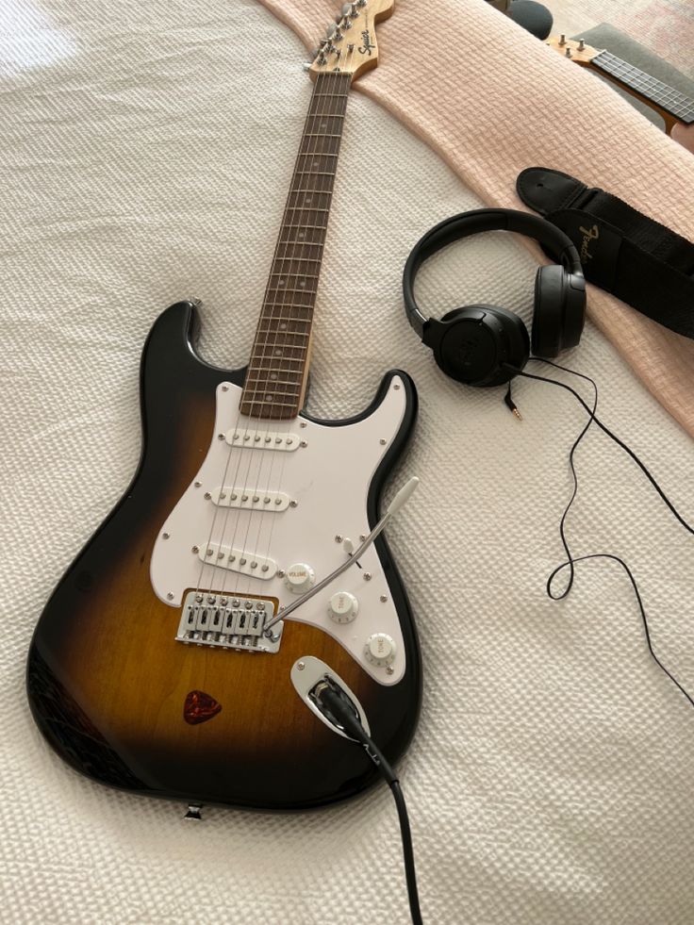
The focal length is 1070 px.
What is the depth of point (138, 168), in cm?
116.2
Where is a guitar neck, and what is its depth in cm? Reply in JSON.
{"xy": [297, 261], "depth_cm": 104.6}
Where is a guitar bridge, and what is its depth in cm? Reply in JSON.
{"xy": [228, 621], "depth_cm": 86.1}
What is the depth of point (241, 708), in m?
0.832
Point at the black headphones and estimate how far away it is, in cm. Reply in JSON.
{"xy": [497, 325], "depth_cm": 92.8}
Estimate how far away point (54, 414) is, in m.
1.019
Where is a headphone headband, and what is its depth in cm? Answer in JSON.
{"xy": [474, 227], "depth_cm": 103.0}
